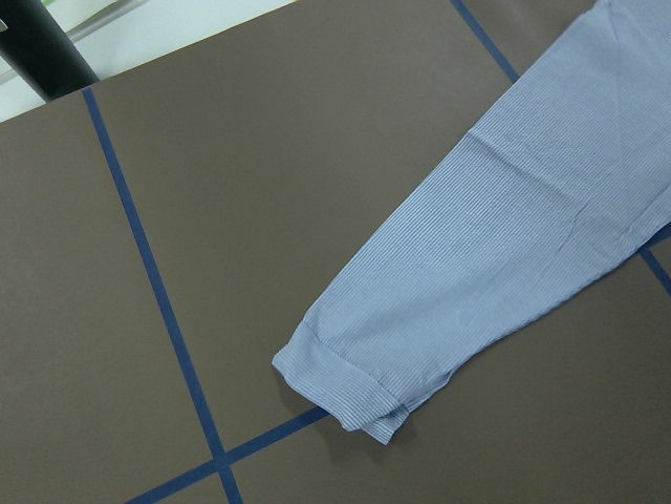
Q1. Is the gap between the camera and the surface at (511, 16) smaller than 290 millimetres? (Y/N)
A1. N

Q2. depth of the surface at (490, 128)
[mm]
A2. 473 millimetres

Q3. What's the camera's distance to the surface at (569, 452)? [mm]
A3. 378 millimetres

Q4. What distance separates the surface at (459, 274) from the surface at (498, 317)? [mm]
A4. 48 millimetres

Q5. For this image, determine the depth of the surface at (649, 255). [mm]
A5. 428 millimetres

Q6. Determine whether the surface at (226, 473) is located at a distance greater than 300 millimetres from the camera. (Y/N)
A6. Y

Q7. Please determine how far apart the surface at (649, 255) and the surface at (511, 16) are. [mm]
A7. 285 millimetres

